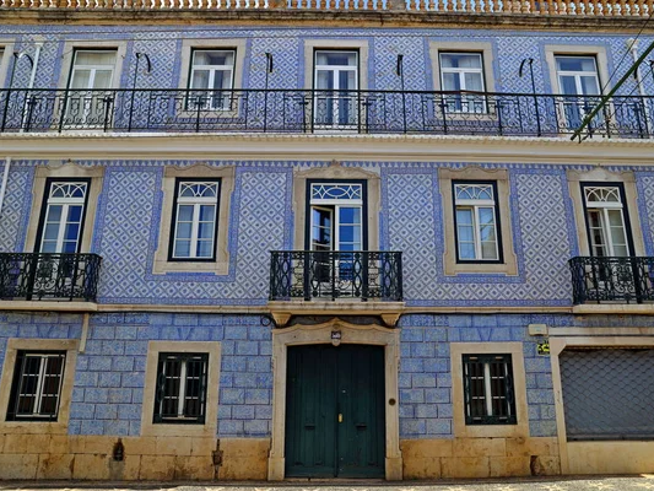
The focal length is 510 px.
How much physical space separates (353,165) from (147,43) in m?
4.89

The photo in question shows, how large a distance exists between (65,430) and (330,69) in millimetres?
7904

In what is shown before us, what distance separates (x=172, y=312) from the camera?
27.9ft

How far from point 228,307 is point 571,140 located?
6.73 metres

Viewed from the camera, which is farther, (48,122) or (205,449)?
(48,122)

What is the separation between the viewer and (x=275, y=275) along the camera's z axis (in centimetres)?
841

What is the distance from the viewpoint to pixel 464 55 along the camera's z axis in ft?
33.3

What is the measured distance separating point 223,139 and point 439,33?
4862 millimetres

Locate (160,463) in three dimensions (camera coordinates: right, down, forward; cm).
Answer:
(-259, 338, 794)

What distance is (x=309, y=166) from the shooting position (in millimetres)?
9205

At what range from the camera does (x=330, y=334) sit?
8298mm

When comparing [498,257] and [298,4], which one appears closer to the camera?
[498,257]

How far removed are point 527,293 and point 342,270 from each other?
3.15 m

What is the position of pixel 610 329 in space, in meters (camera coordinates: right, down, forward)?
(4.72, 1.40, 8.33)

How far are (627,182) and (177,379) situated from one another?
864 centimetres

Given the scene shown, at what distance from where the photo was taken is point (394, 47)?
33.1 ft

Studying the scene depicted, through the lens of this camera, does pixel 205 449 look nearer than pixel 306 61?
Yes

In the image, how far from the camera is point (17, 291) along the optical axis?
8543mm

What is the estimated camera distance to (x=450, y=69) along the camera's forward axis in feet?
33.0

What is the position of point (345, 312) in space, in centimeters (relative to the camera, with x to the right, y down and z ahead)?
(30, 108, 817)

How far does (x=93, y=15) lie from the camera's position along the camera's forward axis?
1028 cm
